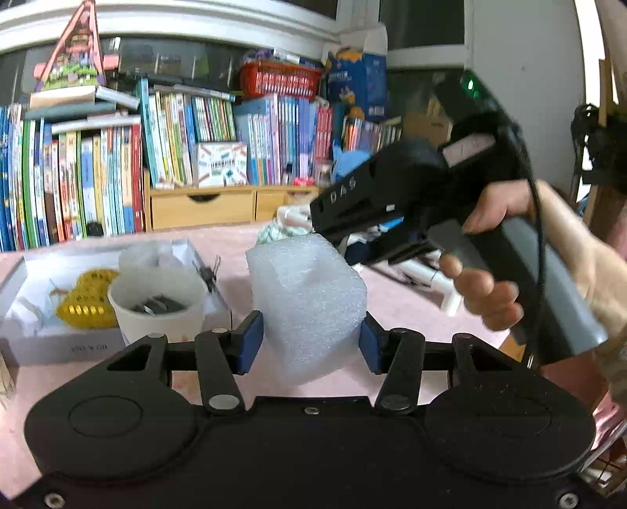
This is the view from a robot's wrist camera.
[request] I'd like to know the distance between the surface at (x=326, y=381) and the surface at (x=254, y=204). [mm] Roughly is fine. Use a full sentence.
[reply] The distance from the surface at (x=326, y=381) to the surface at (x=254, y=204) is 503 mm.
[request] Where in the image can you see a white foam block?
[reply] (x=307, y=297)
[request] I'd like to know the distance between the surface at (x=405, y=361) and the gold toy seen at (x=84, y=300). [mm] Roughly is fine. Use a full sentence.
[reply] The distance separating the surface at (x=405, y=361) and the gold toy seen at (x=84, y=300) is roughly 309 mm.
